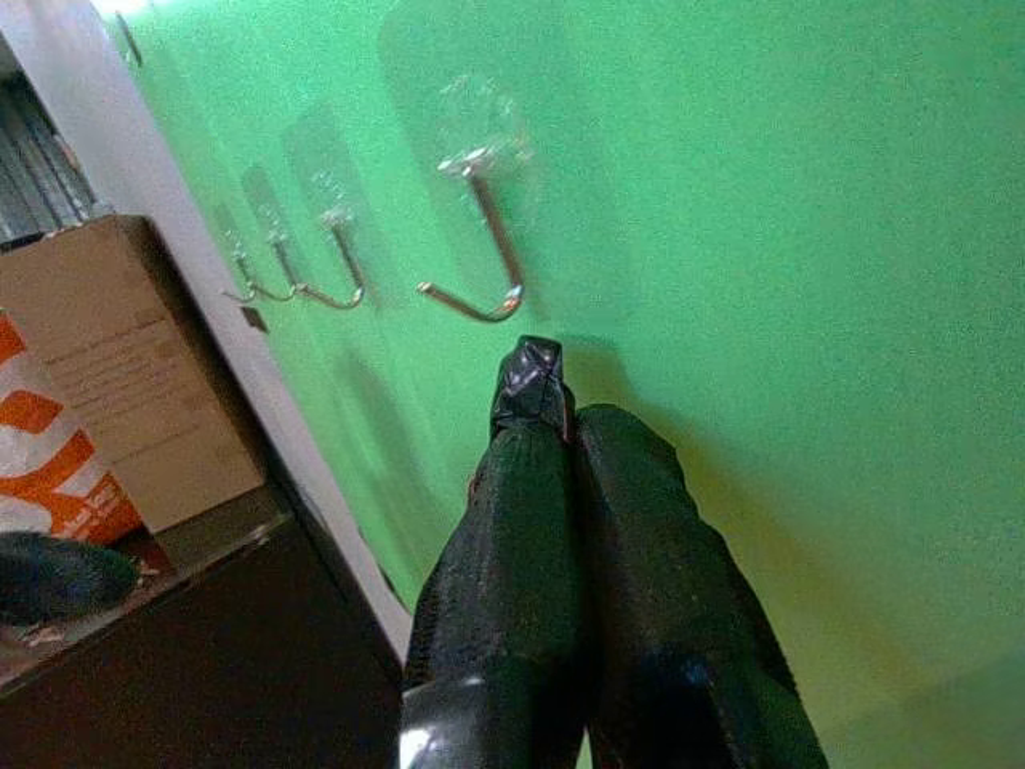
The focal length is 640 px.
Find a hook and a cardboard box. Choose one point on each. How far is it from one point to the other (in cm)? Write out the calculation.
Hook: pixel (471, 164), depth ~ 11.1 cm
Cardboard box: pixel (197, 436), depth ~ 85.8 cm
Offset in the image plane ~ 42.9 cm
Depth offset = 85.8 - 11.1 = 74.7 cm
Straight-line distance = sqrt(offset in the image plane**2 + depth offset**2) = sqrt(42.9**2 + 74.7**2) = 86.1 cm
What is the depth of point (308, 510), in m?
0.82
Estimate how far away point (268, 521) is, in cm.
81.1
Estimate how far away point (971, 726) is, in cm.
8.0
